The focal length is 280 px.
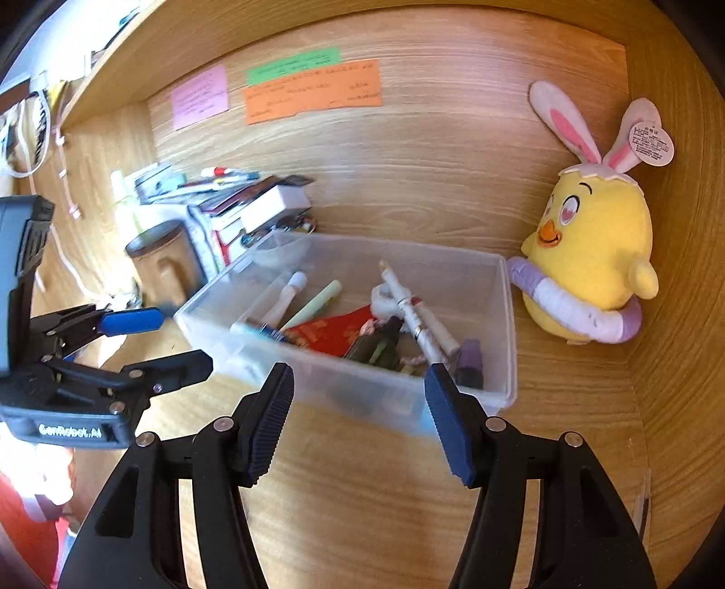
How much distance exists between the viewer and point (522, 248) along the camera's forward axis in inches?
12.32

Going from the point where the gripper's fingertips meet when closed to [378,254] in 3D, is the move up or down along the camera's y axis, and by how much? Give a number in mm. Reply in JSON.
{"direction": "up", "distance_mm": 84}

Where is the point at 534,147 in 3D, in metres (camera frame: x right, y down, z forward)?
(0.210, -0.180, 0.246)

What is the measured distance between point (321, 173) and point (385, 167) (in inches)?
3.65

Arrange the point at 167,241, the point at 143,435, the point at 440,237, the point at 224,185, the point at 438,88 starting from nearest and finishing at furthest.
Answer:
the point at 143,435 → the point at 438,88 → the point at 167,241 → the point at 224,185 → the point at 440,237

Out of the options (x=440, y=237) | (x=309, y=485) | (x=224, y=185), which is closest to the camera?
(x=309, y=485)

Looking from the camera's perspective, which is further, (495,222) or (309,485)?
(495,222)

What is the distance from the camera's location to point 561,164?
0.791 ft

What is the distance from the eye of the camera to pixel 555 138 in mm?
226

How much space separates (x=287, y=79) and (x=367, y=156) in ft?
0.534

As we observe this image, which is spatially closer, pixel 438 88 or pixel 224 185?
pixel 438 88

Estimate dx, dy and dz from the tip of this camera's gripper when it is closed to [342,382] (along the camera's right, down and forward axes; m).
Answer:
(-0.010, 0.014, 0.039)

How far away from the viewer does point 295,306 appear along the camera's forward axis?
31.5cm

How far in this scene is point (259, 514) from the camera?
0.477ft

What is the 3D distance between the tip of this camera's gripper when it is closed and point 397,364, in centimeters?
10.0

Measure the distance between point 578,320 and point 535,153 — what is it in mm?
211

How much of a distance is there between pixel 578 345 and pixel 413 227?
26.1cm

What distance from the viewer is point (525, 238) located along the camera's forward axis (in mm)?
318

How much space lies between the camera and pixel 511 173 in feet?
0.911

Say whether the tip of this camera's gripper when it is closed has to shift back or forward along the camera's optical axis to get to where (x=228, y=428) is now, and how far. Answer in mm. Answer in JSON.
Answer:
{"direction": "back", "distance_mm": 59}

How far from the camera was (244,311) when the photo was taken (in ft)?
0.948

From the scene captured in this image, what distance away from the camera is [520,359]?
0.232 meters

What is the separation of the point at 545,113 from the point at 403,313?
0.278 m

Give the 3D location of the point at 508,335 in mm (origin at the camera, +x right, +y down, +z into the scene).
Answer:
(98, 23, 163)

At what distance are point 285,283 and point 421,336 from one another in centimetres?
18.6

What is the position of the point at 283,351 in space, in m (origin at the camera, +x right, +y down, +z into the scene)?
(-0.047, 0.032, 0.172)

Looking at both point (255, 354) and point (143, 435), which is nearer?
point (143, 435)
